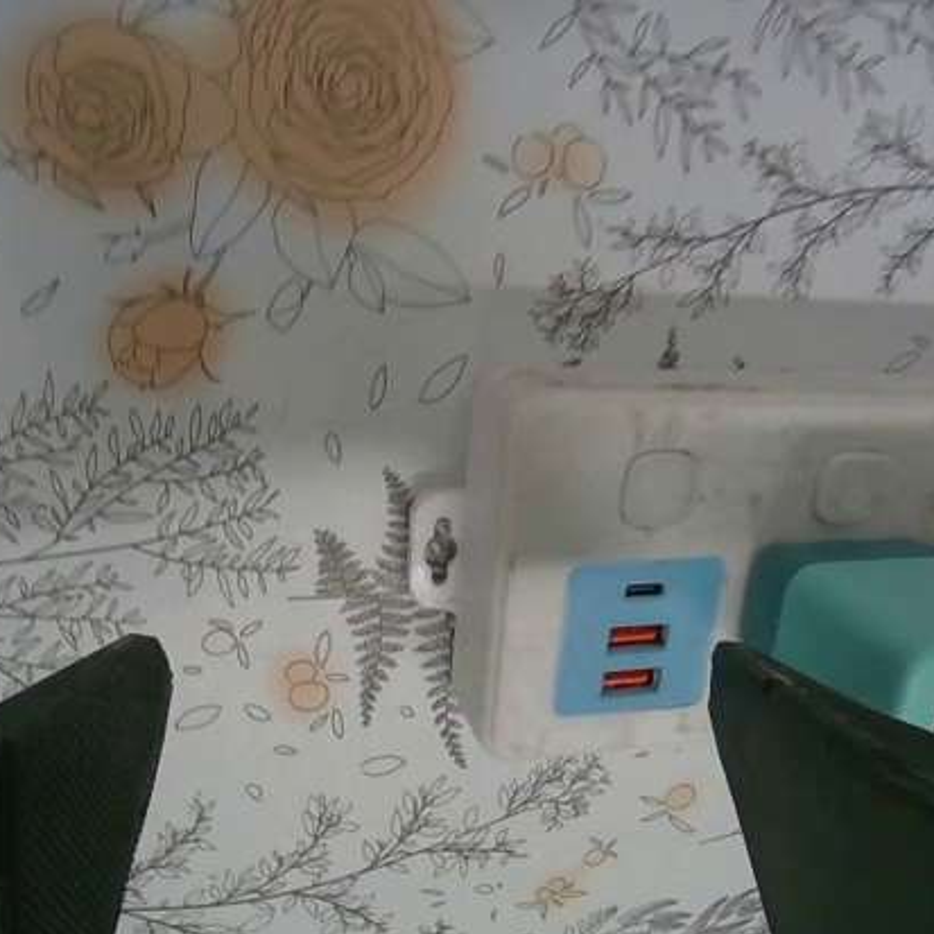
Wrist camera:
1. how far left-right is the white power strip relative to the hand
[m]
0.027 right
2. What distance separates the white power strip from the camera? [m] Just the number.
0.163
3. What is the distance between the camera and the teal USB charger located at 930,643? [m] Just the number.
0.139
